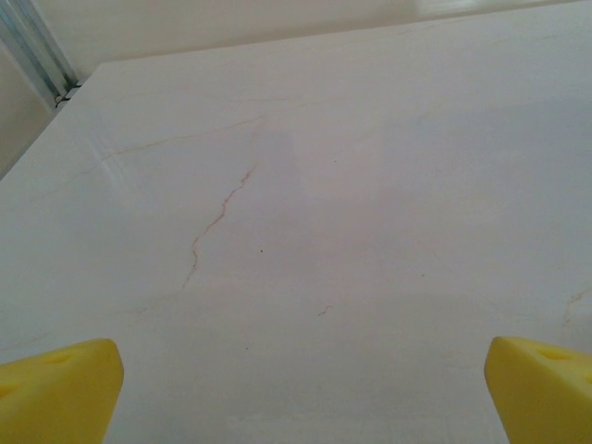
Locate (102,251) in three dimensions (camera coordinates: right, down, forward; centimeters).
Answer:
(-11.9, 1.8, 22.1)

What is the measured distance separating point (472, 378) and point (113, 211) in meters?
0.229

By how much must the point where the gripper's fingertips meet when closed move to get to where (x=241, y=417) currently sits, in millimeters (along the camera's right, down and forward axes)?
(-24, 45, 53)

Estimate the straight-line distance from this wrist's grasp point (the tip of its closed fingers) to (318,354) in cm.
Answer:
7.1

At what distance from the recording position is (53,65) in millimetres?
427

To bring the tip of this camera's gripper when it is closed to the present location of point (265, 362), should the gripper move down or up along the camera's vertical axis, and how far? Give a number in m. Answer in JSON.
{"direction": "down", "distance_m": 0.028}

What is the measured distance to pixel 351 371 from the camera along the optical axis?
0.153 metres

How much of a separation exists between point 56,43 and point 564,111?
1.693 ft

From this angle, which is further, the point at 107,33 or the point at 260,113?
the point at 107,33

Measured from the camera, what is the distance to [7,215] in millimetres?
258

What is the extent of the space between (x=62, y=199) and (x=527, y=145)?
1.051 feet

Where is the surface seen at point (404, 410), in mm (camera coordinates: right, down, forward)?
(42, 73, 140)

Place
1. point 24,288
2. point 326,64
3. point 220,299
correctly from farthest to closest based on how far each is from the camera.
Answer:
point 326,64 → point 24,288 → point 220,299

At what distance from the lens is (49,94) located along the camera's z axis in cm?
43.0

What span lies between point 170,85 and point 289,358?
0.996 feet

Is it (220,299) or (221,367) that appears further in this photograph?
(220,299)

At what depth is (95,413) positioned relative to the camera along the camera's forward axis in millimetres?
84

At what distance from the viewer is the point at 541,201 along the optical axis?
0.200 metres

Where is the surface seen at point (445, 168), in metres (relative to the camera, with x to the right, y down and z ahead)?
(0.093, -0.033, 0.227)

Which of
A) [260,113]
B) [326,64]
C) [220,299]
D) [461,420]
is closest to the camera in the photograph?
[461,420]

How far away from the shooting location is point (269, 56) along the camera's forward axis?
0.370m

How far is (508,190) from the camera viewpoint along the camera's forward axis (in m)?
0.208

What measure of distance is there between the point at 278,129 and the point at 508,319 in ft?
0.654

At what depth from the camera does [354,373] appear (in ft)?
0.500

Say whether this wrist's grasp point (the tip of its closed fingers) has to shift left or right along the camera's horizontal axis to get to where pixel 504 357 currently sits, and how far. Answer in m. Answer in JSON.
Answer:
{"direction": "right", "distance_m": 0.048}

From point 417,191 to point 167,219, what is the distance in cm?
15.6

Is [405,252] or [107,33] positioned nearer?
[405,252]
